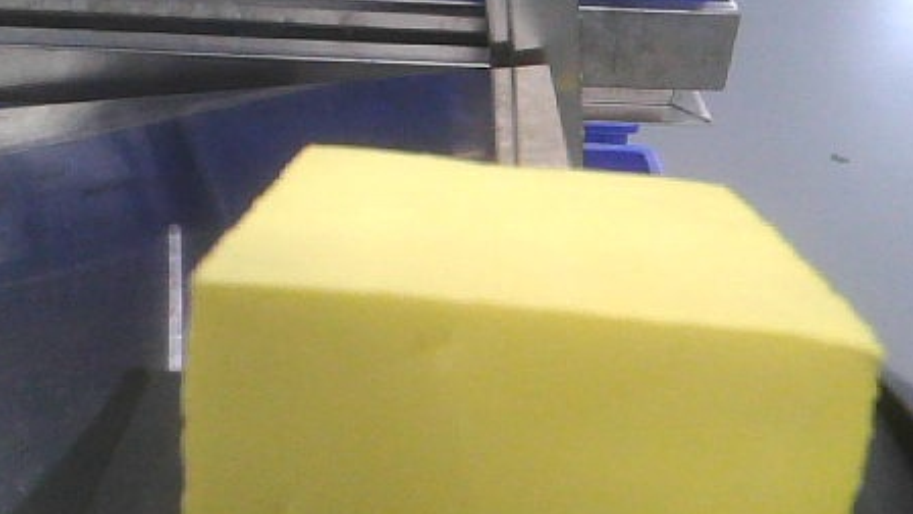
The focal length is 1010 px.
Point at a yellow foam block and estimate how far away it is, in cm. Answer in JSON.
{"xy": [526, 425], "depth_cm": 7.7}
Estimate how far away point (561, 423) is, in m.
0.077
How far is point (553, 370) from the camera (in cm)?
7.5
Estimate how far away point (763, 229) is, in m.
0.099
